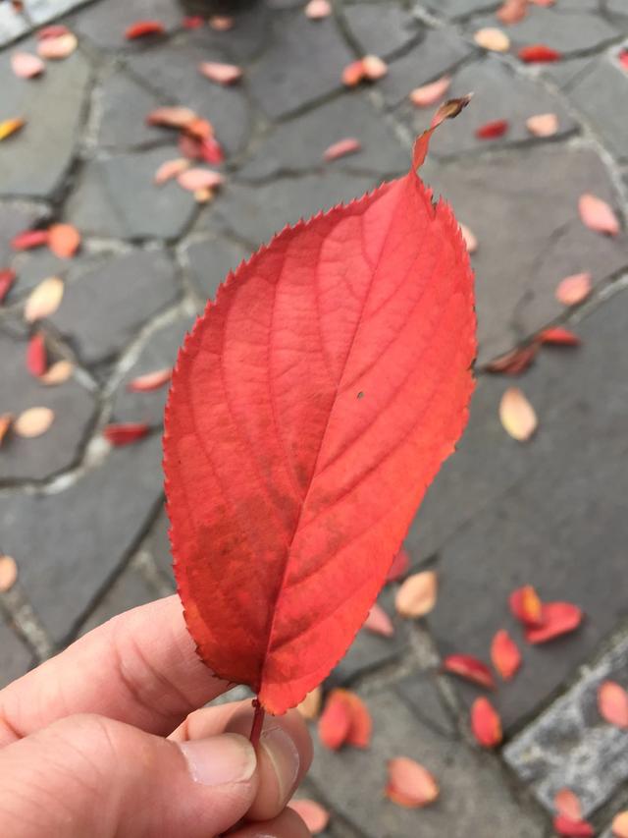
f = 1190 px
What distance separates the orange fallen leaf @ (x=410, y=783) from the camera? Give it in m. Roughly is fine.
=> roughly 1.3 metres
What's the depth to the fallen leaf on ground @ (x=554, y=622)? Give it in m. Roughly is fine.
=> roughly 1.4 metres
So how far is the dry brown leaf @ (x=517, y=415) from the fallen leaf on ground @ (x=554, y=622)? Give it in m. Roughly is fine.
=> roughly 0.3 metres
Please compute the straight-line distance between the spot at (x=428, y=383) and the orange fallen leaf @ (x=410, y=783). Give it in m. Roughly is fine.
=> roughly 0.7 metres
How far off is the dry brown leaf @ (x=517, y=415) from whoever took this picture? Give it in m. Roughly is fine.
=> roughly 1.5 metres
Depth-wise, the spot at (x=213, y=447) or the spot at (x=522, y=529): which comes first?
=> the spot at (x=213, y=447)
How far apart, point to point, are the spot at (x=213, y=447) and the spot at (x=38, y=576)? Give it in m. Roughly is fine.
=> roughly 0.8 metres
